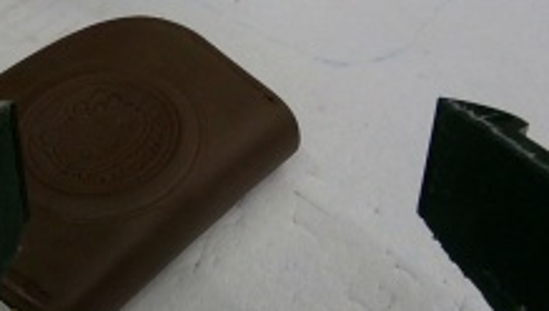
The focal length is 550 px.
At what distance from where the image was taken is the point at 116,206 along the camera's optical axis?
0.143 metres

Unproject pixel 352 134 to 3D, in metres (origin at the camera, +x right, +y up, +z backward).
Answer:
(0.028, 0.008, -0.209)

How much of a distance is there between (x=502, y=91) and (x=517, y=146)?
0.155 meters

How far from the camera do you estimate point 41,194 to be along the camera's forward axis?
0.141 meters

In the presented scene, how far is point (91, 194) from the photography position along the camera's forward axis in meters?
0.143

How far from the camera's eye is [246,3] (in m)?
0.257

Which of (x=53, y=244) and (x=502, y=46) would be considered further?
(x=502, y=46)

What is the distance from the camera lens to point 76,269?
5.14 inches

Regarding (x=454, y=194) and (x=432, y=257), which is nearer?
(x=454, y=194)

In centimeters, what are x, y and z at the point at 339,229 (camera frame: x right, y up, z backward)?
(2.0, -2.4, -18.0)

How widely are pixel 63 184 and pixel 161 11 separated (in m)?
0.126

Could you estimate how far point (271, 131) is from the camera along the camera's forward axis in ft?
0.574

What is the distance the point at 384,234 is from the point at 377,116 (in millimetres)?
54

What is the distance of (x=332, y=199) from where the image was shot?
18.8cm

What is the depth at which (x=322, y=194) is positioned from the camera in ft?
0.620

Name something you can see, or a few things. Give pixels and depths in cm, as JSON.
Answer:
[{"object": "brown leather pouch", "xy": [131, 164], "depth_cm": 15.2}]

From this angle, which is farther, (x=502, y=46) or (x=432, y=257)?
(x=502, y=46)

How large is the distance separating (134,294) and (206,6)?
5.95 inches
